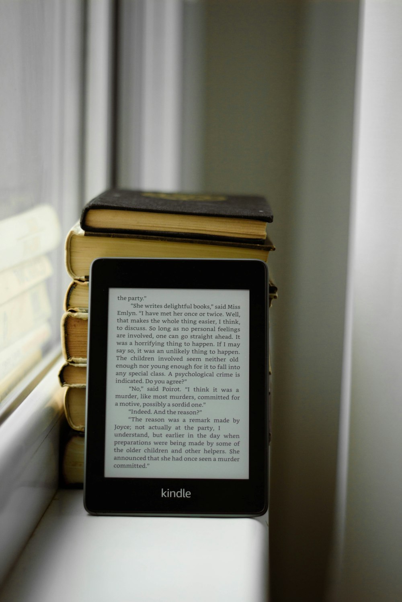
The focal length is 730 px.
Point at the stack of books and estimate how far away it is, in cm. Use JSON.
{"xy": [146, 238], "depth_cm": 49.3}
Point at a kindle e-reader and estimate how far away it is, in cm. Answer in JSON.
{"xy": [178, 387], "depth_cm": 47.7}
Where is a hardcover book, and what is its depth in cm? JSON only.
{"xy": [150, 247], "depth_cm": 49.8}
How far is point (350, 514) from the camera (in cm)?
59.3
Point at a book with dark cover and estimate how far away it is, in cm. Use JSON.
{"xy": [178, 214], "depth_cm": 48.8}
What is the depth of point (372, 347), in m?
0.56
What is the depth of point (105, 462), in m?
0.47
